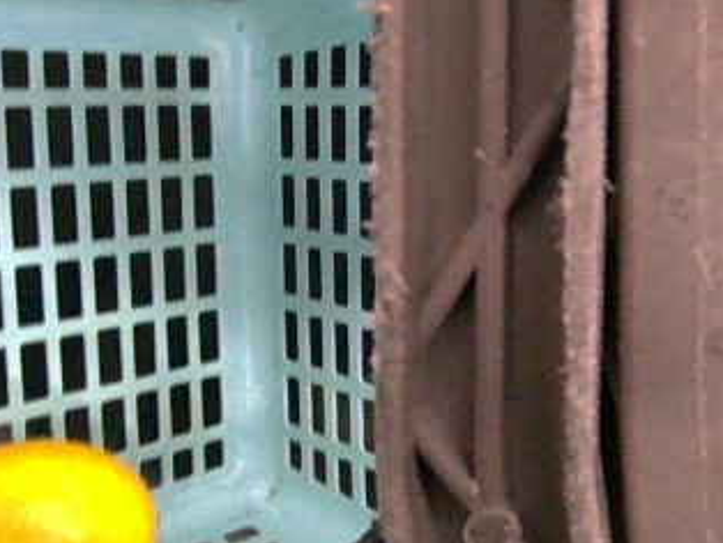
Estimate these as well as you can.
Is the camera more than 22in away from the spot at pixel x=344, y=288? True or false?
False
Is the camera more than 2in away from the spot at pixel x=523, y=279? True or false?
True
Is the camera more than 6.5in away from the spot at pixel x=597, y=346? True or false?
False
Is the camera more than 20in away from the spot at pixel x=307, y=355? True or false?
False
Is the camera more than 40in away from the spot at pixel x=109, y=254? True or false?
False
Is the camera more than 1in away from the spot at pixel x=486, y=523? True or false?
True
